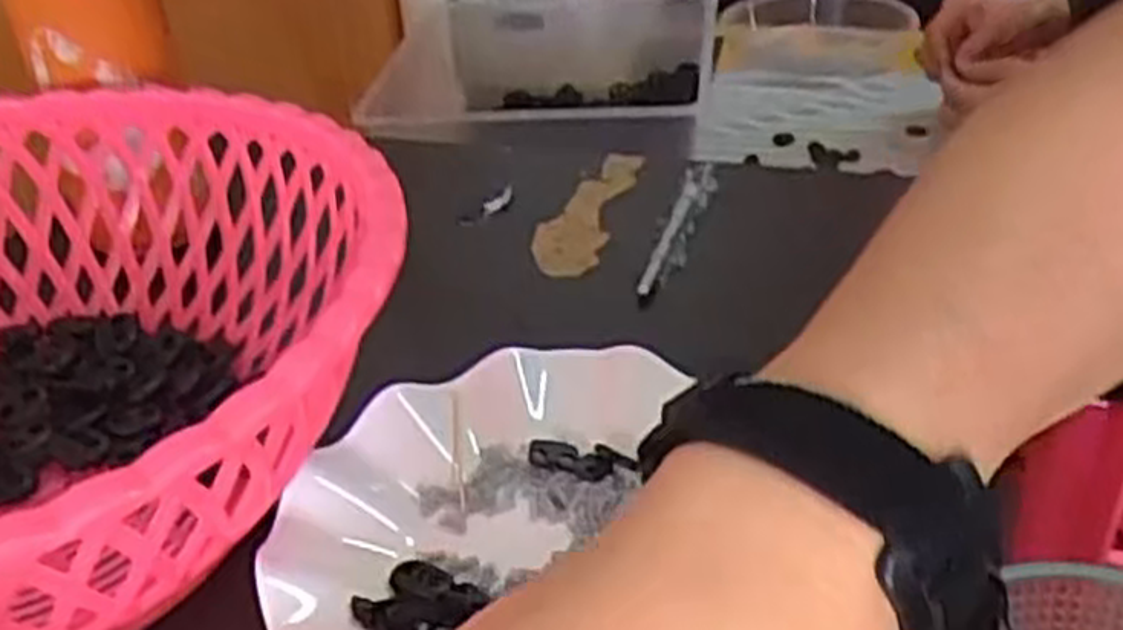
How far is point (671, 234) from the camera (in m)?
0.590
